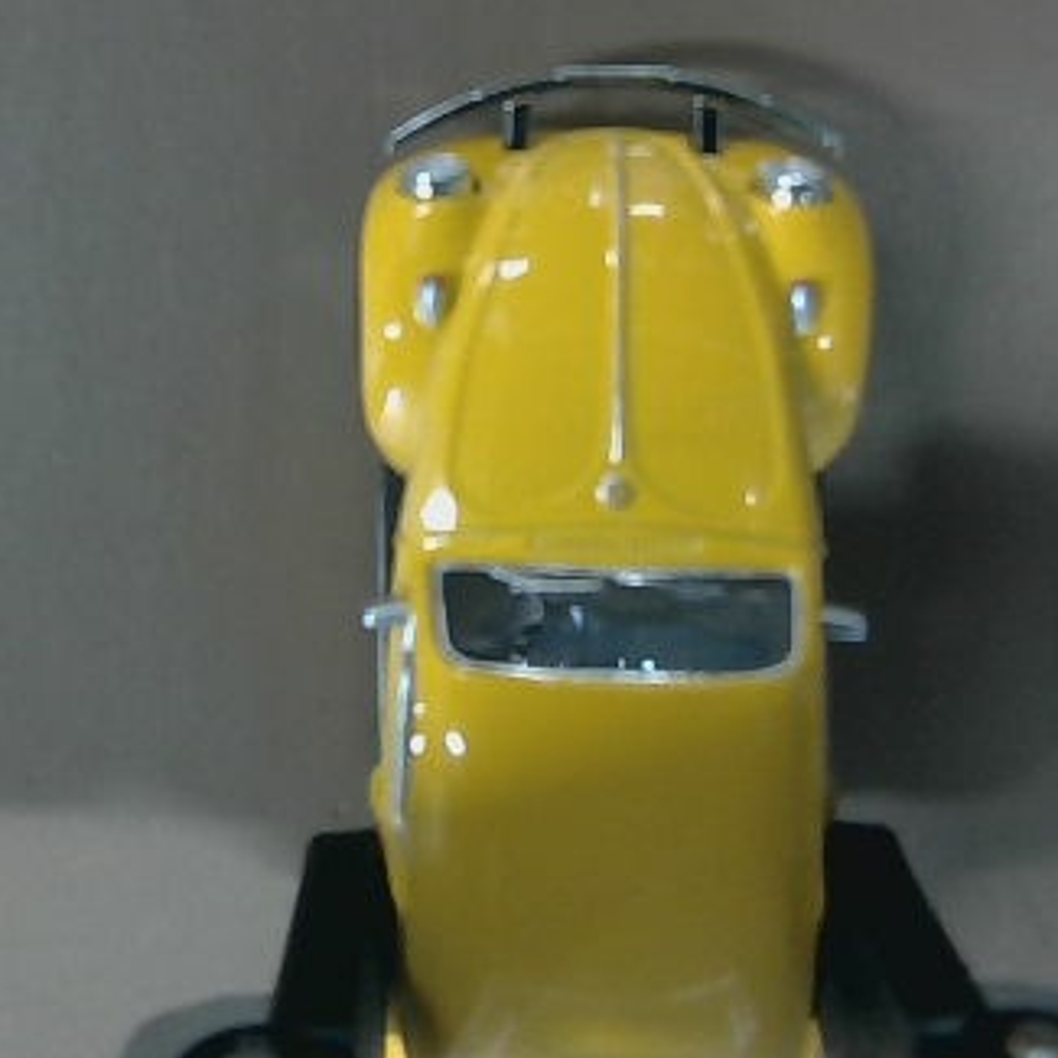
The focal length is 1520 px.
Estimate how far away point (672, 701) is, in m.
0.13
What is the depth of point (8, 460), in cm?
17.3
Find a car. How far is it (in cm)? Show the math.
Pixel: (616, 281)
Edges: (369, 613), (821, 613)
Apparent size = 821 - 369 = 452 px
Physical size ~ 4.1 cm
Depth = focal length * physical size / apparent size = 1520 * 4.1 / 452 = 13.8 cm
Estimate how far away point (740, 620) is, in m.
0.13
